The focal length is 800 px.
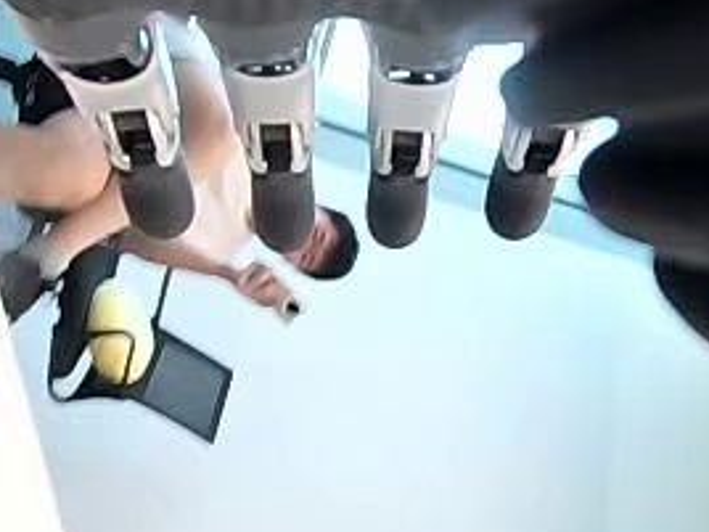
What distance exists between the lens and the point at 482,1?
0.234 ft

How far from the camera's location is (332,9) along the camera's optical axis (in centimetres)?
8.8

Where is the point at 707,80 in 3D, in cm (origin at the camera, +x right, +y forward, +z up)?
(2.8, 6.1, 1.5)

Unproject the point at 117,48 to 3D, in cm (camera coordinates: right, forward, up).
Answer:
(-3.1, 10.7, 2.9)

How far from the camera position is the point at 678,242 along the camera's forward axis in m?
0.075

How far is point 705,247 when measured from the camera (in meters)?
0.072

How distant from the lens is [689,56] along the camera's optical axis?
0.060 m

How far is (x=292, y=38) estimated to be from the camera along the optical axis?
107mm

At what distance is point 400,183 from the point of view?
18.5 cm

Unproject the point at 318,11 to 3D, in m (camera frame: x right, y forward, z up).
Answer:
(-0.004, 0.090, 0.029)

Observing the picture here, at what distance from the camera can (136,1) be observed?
9.1 cm

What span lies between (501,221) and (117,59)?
0.104 meters

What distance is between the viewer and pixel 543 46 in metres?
0.075
